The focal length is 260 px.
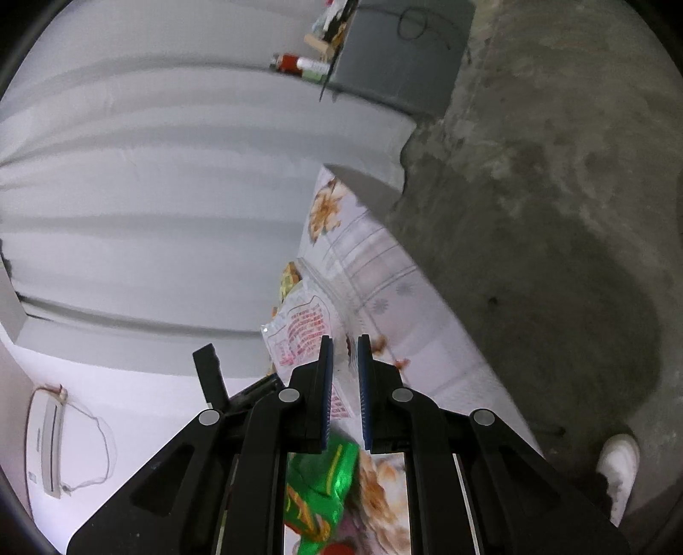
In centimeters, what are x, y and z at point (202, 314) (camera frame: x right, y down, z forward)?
(-73.5, 15.4, 117.8)

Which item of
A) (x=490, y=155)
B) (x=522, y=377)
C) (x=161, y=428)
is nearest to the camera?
(x=522, y=377)

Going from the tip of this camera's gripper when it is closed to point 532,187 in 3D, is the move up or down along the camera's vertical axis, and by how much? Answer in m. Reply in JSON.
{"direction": "up", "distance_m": 0.257}

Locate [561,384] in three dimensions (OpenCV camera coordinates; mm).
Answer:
(438, 207, 377)

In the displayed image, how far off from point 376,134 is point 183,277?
3.324 feet

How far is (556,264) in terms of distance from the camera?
1.378 feet

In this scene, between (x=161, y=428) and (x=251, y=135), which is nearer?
(x=251, y=135)

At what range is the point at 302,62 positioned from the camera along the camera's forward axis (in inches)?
23.19

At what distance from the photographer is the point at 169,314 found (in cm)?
110.2

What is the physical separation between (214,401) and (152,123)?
0.916 meters

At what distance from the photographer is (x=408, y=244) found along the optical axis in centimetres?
90.4

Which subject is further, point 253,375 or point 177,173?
point 253,375

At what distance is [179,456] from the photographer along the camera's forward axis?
0.051 metres

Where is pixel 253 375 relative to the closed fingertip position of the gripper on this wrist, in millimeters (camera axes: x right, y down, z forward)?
(-529, 477, 1211)

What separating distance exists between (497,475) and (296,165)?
97.3 centimetres

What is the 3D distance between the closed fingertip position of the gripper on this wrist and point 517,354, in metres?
0.547

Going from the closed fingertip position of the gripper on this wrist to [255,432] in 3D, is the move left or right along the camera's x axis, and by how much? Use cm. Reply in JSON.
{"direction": "left", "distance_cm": 2.7}

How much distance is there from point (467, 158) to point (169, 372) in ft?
5.532

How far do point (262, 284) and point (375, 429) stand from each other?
3.918 ft

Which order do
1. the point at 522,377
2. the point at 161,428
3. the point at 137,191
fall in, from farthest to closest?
the point at 161,428
the point at 137,191
the point at 522,377

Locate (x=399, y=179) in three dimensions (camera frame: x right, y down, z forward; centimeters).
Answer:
(19.8, -39.8, 94.6)

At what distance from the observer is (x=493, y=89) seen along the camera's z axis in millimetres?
511

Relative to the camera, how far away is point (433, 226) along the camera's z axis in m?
0.787

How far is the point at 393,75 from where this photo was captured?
0.602 m

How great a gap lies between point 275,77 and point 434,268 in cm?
80.8

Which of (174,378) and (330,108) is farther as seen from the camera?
(174,378)

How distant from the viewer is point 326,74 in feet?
2.081
